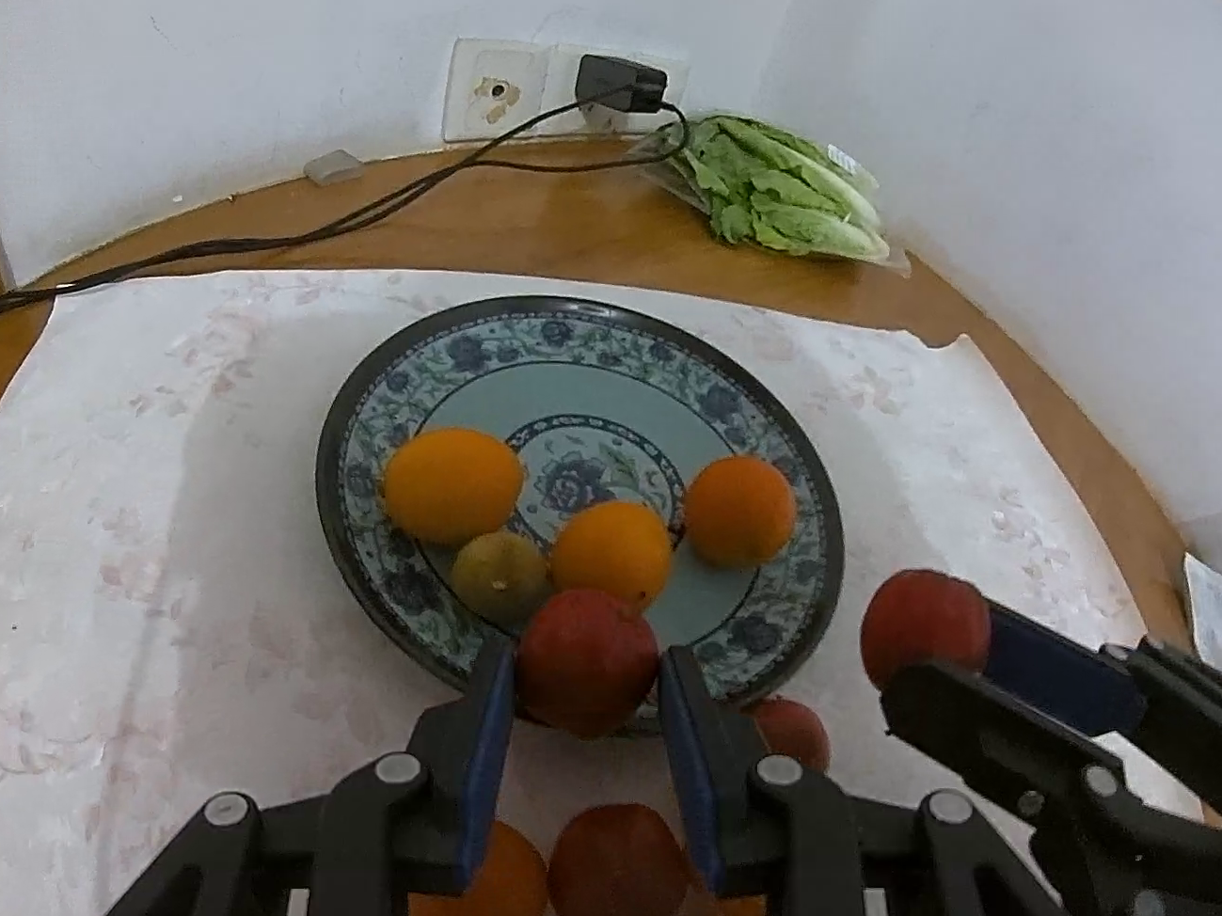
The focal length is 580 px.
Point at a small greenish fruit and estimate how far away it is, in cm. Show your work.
Position in the image: (499, 576)
Edge pixels: (470, 611), (532, 541)
Size in the image = √((532 - 470)² + (611 - 541)²) = 94 px
True size ≈ 2.4 cm
Depth = focal length × true size / size in the image = 580 × 2.4 / 94 = 14.8 cm
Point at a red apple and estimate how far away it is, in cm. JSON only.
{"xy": [589, 662], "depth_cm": 11.1}
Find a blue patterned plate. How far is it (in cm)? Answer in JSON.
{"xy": [737, 397], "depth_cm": 22.8}
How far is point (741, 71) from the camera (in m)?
0.489
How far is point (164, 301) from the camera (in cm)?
20.7
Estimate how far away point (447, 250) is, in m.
0.281
